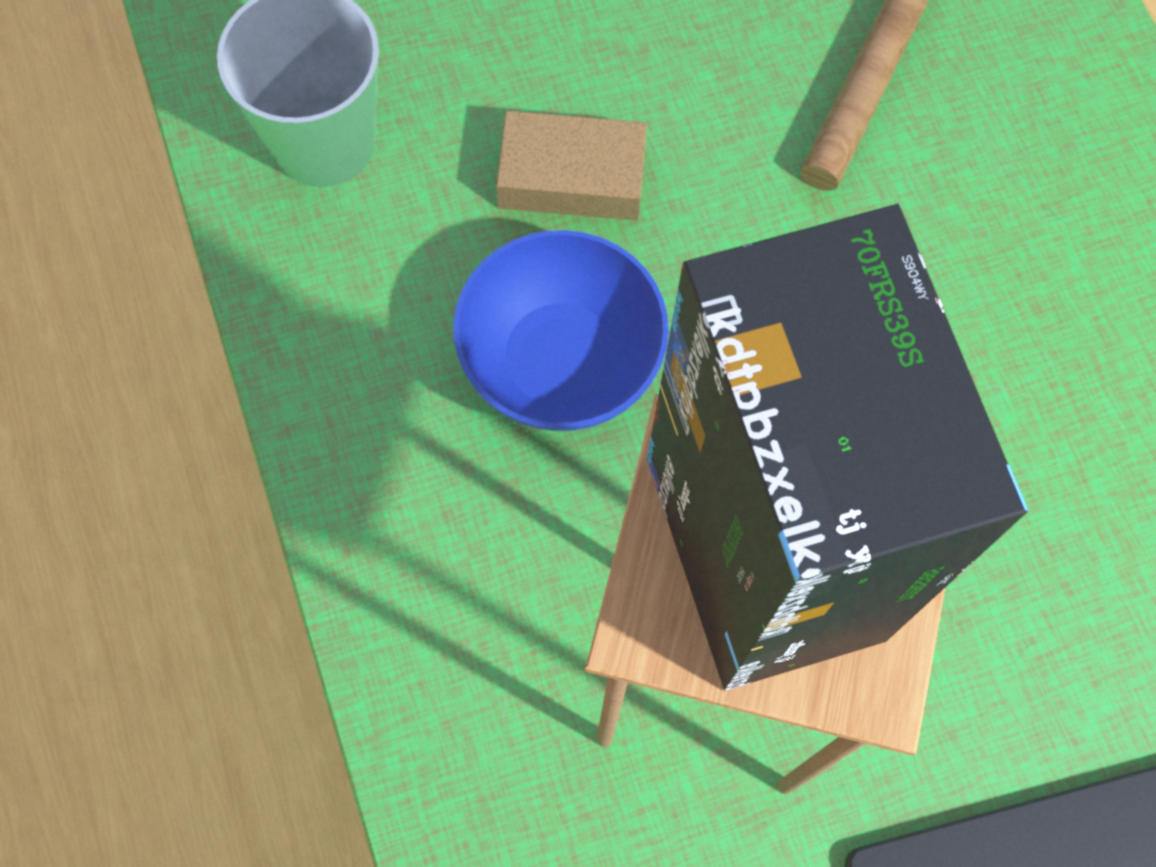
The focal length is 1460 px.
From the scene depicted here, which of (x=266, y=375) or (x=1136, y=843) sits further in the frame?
(x=266, y=375)

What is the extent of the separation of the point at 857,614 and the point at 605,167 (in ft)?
1.530

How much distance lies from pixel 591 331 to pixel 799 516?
48.9 centimetres

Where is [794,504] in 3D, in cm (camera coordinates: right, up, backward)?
(5.6, -1.8, -37.6)

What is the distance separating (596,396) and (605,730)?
0.206 m

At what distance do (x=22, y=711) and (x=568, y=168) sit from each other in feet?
2.807

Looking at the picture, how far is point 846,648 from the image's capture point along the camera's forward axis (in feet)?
1.718

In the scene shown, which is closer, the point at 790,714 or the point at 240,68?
the point at 790,714

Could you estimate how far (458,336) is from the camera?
80.8 cm

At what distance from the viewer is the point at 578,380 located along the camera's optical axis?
84.4 centimetres

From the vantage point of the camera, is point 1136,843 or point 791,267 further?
point 1136,843

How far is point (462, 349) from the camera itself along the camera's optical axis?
811mm

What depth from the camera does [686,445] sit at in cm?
47.1

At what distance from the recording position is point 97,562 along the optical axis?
4.723 feet

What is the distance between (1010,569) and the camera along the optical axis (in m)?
0.815

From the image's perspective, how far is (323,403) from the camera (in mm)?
842

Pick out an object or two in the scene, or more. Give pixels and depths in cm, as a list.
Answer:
- cup (305, 80): 88.7 cm
- bowl (561, 329): 85.5 cm

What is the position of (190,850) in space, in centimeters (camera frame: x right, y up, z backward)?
(-35.9, -38.6, -135.1)
